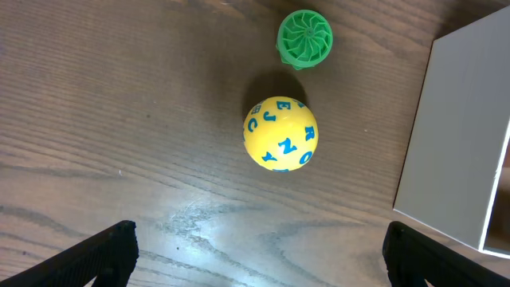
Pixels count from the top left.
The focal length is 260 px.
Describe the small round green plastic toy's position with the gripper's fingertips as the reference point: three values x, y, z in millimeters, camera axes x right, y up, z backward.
(45, 135, -140)
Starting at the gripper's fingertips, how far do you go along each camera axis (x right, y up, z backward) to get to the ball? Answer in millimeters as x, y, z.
(19, 42, -104)
